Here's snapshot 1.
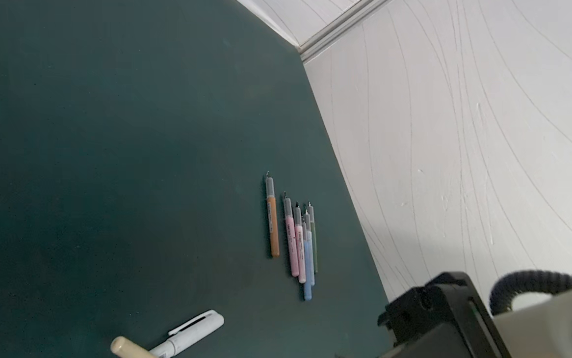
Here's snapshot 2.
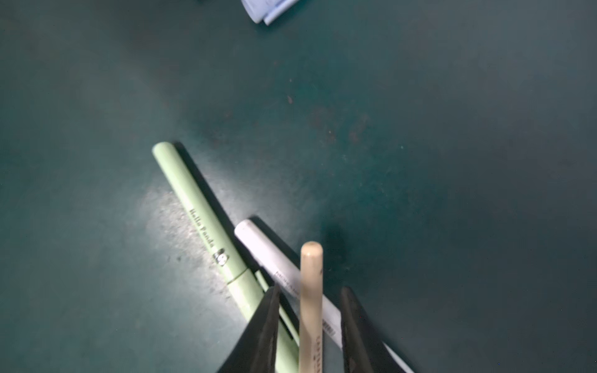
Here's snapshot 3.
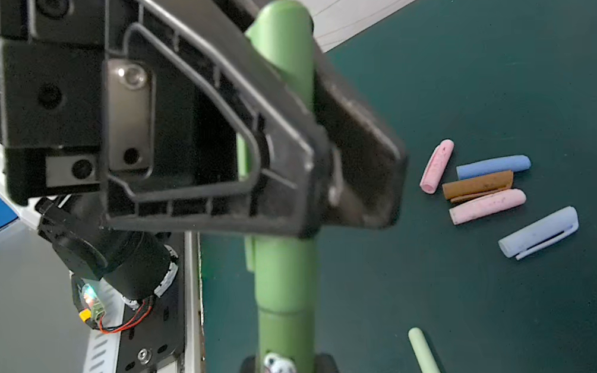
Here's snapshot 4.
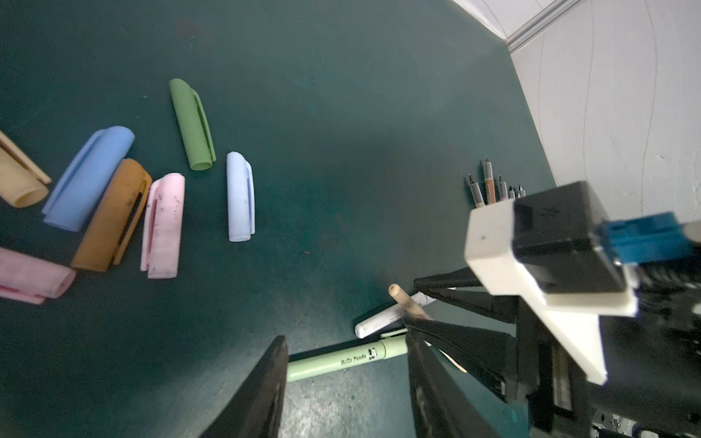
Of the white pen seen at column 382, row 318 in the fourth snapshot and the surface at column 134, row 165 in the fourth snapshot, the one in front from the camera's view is the surface at column 134, row 165 in the fourth snapshot.
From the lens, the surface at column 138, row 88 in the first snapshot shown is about 35.8 centimetres away.
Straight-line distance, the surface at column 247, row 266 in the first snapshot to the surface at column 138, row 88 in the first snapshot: 21.5 centimetres.
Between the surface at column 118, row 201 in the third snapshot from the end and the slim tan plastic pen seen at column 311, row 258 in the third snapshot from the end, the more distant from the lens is the surface at column 118, row 201 in the third snapshot from the end.
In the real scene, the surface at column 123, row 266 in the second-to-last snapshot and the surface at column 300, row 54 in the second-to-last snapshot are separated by 37.0 centimetres, point to point.
